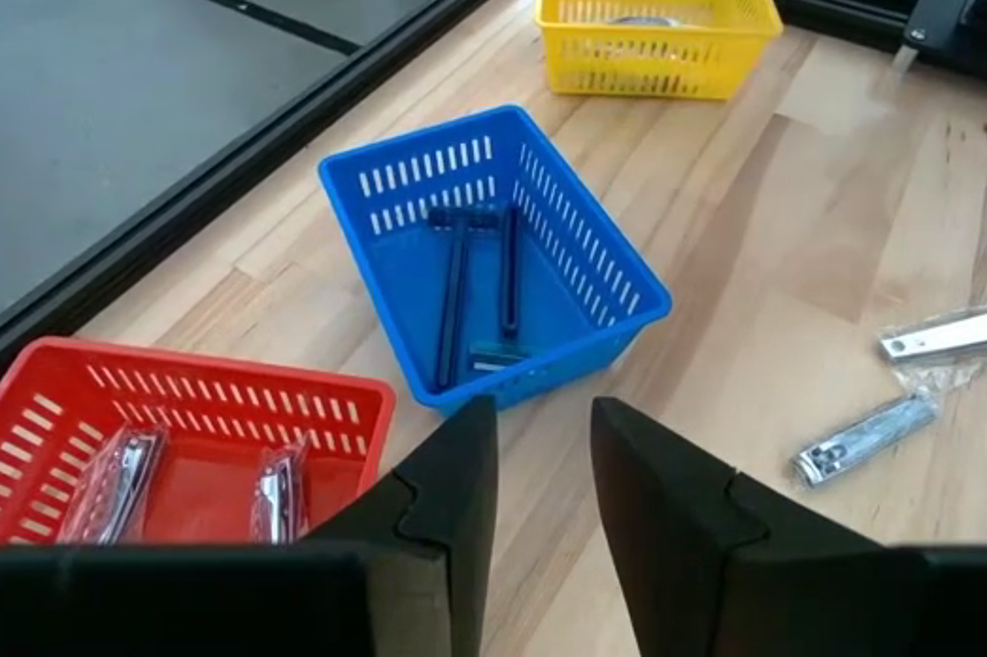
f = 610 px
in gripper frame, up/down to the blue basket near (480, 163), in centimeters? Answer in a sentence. The TCP, moving up or down in the tool frame to center on the blue basket near (480, 163), needs to go 2.3 cm up.
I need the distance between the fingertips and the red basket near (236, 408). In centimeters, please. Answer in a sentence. The red basket near (236, 408) is located 18.7 cm from the end effector's fingertips.
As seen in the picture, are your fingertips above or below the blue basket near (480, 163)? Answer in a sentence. The fingertips appear below the blue basket near (480, 163) in the picture.
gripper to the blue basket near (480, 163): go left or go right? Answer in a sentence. Relative to the end effector, the blue basket near (480, 163) falls on the left.
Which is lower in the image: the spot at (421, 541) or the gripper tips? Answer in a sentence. In the image, the spot at (421, 541) appears lower than the gripper tips.
